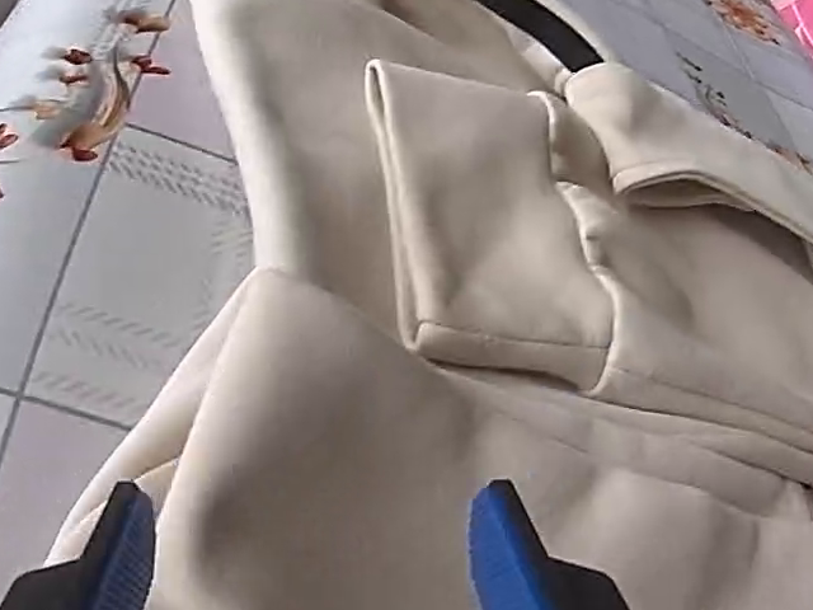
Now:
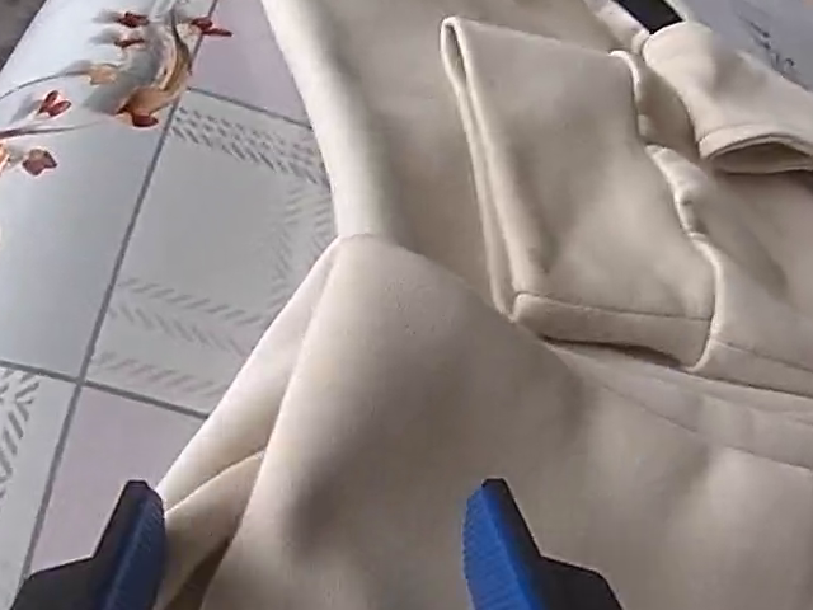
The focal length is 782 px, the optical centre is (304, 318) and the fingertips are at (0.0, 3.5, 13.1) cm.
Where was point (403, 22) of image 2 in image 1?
[330, 65]
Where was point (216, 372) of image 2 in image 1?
[141, 391]
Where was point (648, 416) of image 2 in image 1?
[539, 437]
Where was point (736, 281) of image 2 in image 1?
[635, 313]
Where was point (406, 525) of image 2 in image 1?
[307, 531]
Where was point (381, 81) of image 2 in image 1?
[305, 123]
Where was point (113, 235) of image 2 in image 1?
[53, 262]
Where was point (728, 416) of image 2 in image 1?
[619, 439]
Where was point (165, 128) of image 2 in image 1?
[103, 163]
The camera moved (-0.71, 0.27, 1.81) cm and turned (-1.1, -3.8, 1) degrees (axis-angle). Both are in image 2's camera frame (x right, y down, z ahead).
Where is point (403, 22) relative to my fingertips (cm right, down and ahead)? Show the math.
Same point in image 1: (330, 65)
Lens distortion: too large to triangulate
Depth by eye ≈ 23.6 cm
Right of the camera ≈ 3.2 cm
Down from the camera ≈ -9.4 cm
From the fingertips = (right, down, depth) − fingertips = (3.2, -9.4, 23.6) − (0.0, 3.5, 13.1) = (3.2, -12.9, 10.5) cm
Between the fingers? no
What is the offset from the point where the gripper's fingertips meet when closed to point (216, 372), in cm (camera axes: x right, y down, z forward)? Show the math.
Same point in image 1: (141, 391)
Lens distortion: too large to triangulate
Depth by eye ≈ 16.6 cm
Right of the camera = (x − centre x) × depth / focal length = (216 − 304) × 16.6 / 782 = -1.9 cm
Down from the camera = (y − centre y) × depth / focal length = (372 − 318) × 16.6 / 782 = 1.1 cm
From the fingertips = (right, down, depth) − fingertips = (-1.9, 1.1, 16.6) − (0.0, 3.5, 13.1) = (-1.9, -2.4, 3.5) cm
Between the fingers? no
